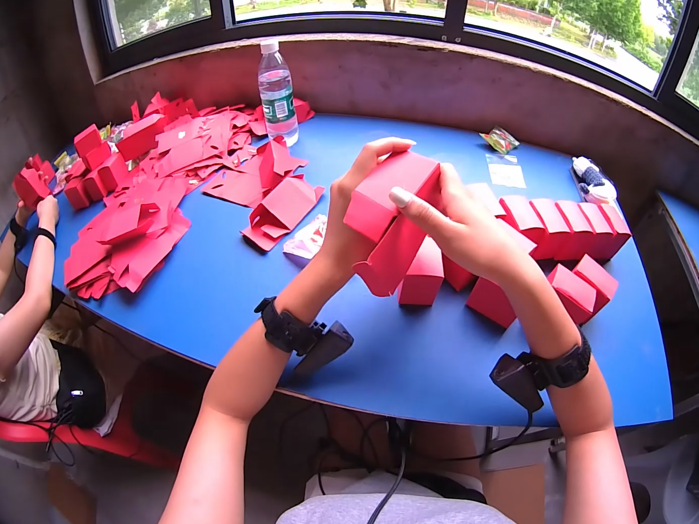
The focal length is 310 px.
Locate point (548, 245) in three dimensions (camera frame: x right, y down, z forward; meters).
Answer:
(0.271, -0.022, 0.366)

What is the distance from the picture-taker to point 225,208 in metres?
0.52

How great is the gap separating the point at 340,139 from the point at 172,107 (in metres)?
0.50

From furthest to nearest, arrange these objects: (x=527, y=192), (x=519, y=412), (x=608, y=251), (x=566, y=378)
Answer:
(x=527, y=192) → (x=608, y=251) → (x=519, y=412) → (x=566, y=378)

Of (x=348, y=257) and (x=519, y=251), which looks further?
(x=348, y=257)

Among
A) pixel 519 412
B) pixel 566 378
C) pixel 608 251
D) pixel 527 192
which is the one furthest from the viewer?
pixel 527 192

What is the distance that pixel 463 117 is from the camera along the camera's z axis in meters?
0.63

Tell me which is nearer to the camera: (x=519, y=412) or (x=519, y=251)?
(x=519, y=251)

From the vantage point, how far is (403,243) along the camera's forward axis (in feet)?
0.88

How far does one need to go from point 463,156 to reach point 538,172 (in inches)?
6.59

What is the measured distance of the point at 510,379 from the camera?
0.24 m

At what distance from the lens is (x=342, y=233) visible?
27.8 centimetres

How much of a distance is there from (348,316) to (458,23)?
63.6cm

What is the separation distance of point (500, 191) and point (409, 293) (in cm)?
28.8

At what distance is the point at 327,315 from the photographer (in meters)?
0.40

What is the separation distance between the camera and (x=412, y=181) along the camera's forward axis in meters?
0.25

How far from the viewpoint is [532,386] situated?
24.0 centimetres

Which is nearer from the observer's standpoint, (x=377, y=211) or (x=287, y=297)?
(x=377, y=211)

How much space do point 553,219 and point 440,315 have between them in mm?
217

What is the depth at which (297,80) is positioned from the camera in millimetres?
649

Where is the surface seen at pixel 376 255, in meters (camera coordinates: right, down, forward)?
(0.021, -0.005, 0.242)

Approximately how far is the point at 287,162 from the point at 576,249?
0.50m

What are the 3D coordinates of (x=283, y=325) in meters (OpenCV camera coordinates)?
(-0.064, 0.060, 0.289)
